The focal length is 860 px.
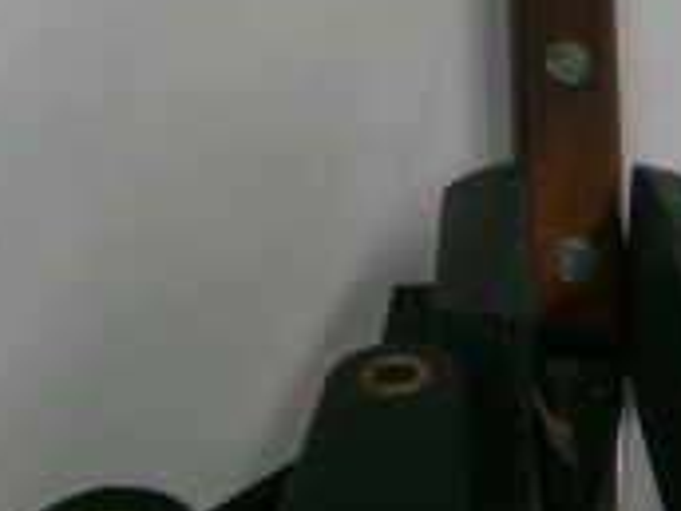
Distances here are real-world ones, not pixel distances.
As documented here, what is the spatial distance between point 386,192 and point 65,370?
0.149 ft

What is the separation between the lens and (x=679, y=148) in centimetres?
11.6

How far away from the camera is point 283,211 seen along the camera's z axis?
118 millimetres

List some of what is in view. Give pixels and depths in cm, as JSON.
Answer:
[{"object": "brown wooden handle", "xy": [560, 9], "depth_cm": 9.5}]

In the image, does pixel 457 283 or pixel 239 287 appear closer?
pixel 457 283

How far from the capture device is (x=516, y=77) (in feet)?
0.313

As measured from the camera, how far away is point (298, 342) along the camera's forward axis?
0.372ft

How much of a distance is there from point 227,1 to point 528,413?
81mm

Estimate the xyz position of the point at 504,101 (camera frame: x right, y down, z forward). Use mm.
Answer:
(24, -22, 120)

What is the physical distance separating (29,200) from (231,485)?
4.6cm

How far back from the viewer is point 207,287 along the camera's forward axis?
0.116m

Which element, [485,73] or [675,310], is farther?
[485,73]

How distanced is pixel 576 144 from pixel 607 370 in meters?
0.025

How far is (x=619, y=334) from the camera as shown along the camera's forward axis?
0.085 m

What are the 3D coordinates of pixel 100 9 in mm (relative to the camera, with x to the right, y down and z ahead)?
(-34, -36, 130)

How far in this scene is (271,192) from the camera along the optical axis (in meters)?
0.120

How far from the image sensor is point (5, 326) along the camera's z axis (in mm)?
117
